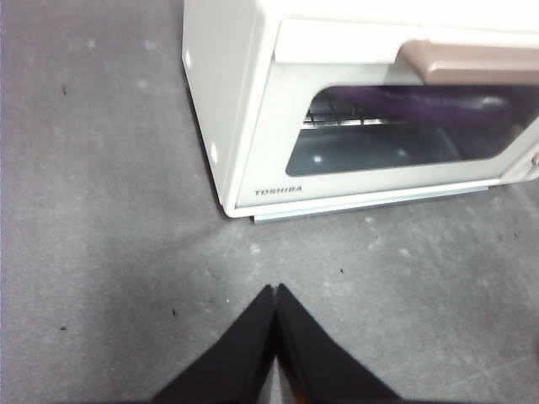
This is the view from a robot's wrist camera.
[INFO] pre-approach fingertip alignment for the cream-white oven: Right by 0.05 m, up by 0.05 m.
[INFO] remaining end effector advance to the cream-white oven: 0.15 m.
